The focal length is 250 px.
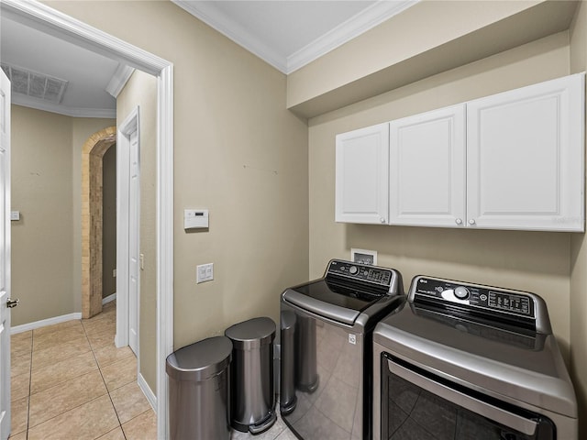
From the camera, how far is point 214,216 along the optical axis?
5.74 ft

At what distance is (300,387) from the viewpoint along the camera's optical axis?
1550mm

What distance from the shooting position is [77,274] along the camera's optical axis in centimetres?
347

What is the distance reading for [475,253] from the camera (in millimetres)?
1583

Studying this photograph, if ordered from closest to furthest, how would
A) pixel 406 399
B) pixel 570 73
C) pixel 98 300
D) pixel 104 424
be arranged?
pixel 406 399, pixel 570 73, pixel 104 424, pixel 98 300

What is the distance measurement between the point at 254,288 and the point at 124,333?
1802mm

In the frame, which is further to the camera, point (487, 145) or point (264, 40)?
point (264, 40)

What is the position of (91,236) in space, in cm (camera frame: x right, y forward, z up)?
(-273, 338, -23)

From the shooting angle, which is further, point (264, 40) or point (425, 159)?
point (264, 40)

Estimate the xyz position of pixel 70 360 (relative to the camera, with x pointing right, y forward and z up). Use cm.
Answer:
(-220, 246, -138)

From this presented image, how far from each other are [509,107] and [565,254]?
836 millimetres

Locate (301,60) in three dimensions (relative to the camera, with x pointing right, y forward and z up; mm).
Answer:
(66, 2125, 1352)

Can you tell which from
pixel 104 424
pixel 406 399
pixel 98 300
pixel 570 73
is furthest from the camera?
pixel 98 300

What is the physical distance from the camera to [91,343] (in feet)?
9.17

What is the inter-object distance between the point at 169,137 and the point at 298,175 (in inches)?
47.4

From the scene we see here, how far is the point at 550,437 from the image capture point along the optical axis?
766mm

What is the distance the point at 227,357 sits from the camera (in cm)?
148

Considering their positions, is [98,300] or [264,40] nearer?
[264,40]

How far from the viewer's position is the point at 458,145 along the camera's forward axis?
134 centimetres

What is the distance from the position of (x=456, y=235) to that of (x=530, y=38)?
1151mm

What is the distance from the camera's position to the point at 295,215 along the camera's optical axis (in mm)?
2383

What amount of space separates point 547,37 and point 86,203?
4652 mm

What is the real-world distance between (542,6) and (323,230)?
188 cm
